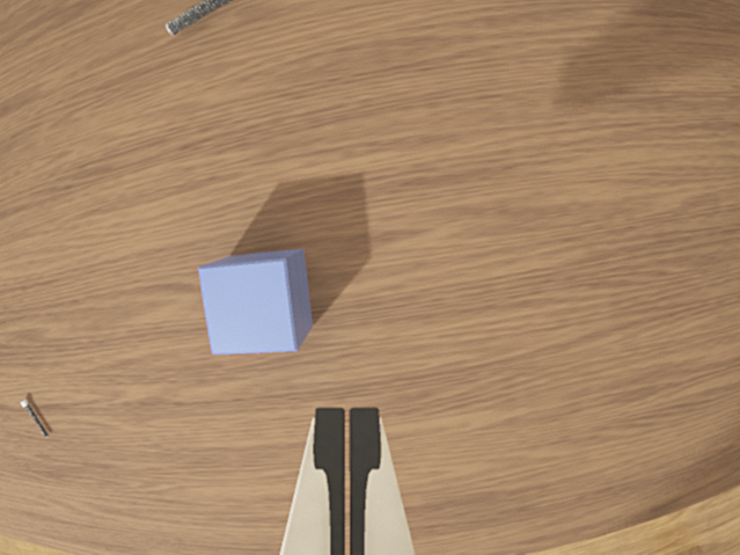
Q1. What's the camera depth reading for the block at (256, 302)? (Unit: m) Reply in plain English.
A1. About 0.169 m from the camera.

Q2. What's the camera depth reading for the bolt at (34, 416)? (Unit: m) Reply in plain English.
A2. About 0.232 m from the camera.

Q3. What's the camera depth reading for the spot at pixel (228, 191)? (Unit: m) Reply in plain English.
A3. About 0.200 m from the camera.

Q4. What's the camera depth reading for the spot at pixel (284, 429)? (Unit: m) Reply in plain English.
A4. About 0.216 m from the camera.

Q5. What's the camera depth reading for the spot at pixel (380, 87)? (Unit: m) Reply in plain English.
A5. About 0.185 m from the camera.

